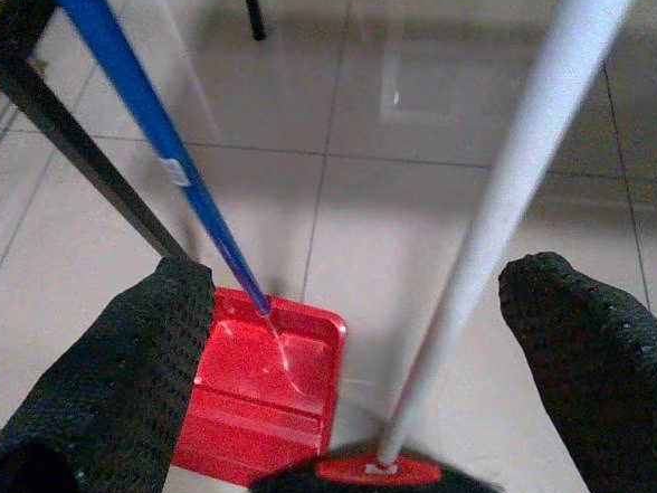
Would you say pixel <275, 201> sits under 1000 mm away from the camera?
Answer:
Yes
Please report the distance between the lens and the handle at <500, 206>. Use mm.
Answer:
188 mm
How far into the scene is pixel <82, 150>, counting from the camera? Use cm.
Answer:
42 cm
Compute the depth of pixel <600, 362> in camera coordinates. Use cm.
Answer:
7 cm
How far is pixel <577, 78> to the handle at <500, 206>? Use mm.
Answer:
59 mm
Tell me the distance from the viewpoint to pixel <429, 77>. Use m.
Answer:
0.86 m
